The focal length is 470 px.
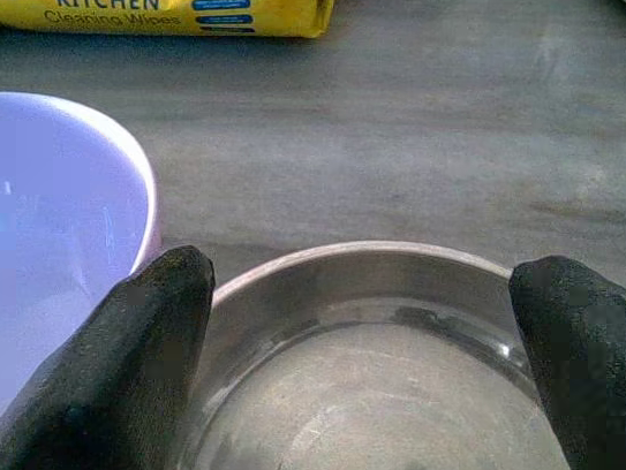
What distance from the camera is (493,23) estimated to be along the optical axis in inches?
13.32

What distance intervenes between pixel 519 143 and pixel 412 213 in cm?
8.2

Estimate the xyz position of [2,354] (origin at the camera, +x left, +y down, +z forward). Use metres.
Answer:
(0.110, 0.042, 0.163)

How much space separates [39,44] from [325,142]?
221 mm

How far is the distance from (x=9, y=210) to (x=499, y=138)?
229mm

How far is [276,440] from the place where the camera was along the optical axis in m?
0.139

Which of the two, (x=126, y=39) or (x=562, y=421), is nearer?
(x=562, y=421)

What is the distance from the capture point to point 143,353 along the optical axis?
6.5cm

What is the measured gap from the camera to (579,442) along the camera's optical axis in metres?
0.074

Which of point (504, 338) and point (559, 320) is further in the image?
point (504, 338)

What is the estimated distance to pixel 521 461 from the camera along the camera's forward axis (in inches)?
5.20

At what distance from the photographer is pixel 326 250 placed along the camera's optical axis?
0.153 meters

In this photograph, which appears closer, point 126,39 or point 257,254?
point 257,254

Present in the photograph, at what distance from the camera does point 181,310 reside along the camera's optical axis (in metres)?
0.079

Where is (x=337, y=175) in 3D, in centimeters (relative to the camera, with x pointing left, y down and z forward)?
(-1.1, -2.9, 22.7)

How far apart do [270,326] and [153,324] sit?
85 millimetres

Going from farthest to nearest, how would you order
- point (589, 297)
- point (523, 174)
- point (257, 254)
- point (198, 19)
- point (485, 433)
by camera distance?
point (198, 19)
point (523, 174)
point (257, 254)
point (485, 433)
point (589, 297)

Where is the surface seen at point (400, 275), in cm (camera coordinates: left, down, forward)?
(-2.8, 1.4, 15.3)

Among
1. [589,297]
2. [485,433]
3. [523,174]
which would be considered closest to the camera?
[589,297]

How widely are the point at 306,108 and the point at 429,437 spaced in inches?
7.36

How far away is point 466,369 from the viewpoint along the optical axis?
0.145 meters

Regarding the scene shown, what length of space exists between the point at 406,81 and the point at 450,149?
0.068m

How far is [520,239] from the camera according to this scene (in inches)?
7.82
